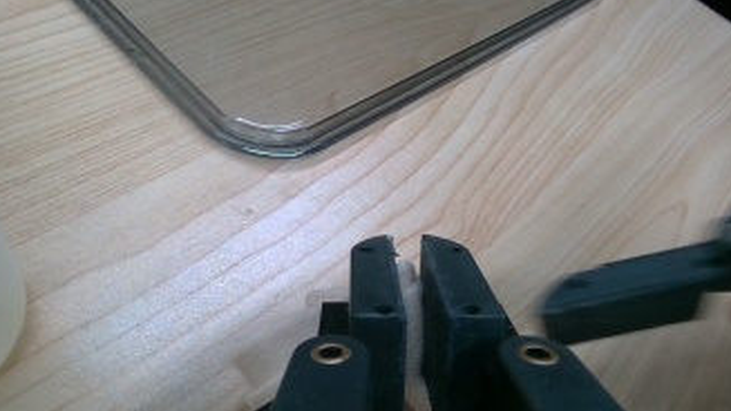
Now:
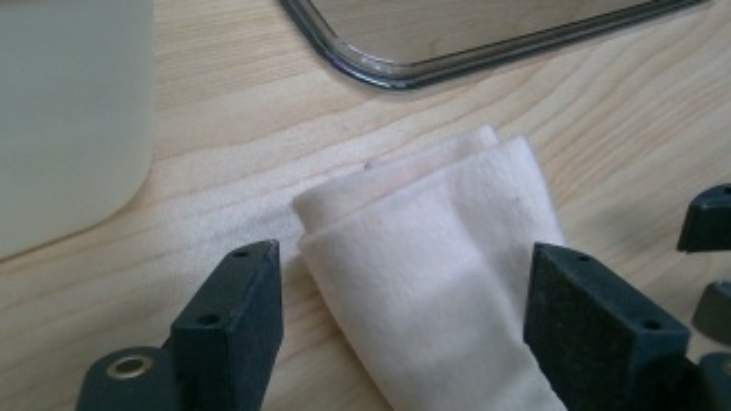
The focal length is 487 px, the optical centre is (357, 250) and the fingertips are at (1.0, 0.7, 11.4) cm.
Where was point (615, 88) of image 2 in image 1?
[524, 103]
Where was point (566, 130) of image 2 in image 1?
[483, 159]
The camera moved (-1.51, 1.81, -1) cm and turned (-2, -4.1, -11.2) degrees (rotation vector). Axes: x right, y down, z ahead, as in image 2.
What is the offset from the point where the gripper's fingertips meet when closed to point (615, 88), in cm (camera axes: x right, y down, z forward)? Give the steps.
Match in image 1: (524, 103)
Lens distortion: small
With the camera's turn undone = (524, 103) rotated by (2, 4.1, 11.2) degrees = (594, 120)
Disparity in y = 120 − 88 = 32 px
Pixels from centre = 120 − 250 = -130 px
Depth = (focal length × move down − pixels from centre × move ahead) ÷ disparity = (487 × 1.81 − (-130) × (-1)) ÷ 32 = (881.47 − 130) ÷ 32 = 751.47 ÷ 32 = 23.5 cm
Right of the camera ≈ 12.6 cm
Down from the camera ≈ -7.9 cm
From the fingertips = (right, down, depth) − fingertips = (12.6, -7.9, 23.5) − (1.0, 0.7, 11.4) = (11.6, -8.6, 12.1) cm
Between the fingers? no
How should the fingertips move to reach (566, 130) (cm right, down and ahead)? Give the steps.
Match in image 1: (483, 159)
Lens distortion: small
With the camera's turn undone = (483, 159) rotated by (2, 4.1, 11.2) degrees = (539, 170)
Disparity in y = 170 − 130 = 40 px
Pixels from centre = 170 − 250 = -80 px
Depth = (focal length × move down − pixels from centre × move ahead) ÷ disparity = (487 × 1.81 − (-80) × (-1)) ÷ 40 = (881.47 − 80) ÷ 40 = 801.47 ÷ 40 = 20.0 cm
Right of the camera = (x − centre x) × depth ÷ focal length = (566 − 357) × 20.0 ÷ 487 = 8.6 cm
Down from the camera = (y − centre y) × depth ÷ focal length = (130 − 250) × 20.0 ÷ 487 = -4.9 cm
From the fingertips = (right, down, depth) − fingertips = (8.6, -4.9, 20.0) − (1.0, 0.7, 11.4) = (7.6, -5.6, 8.6) cm
Between the fingers? no
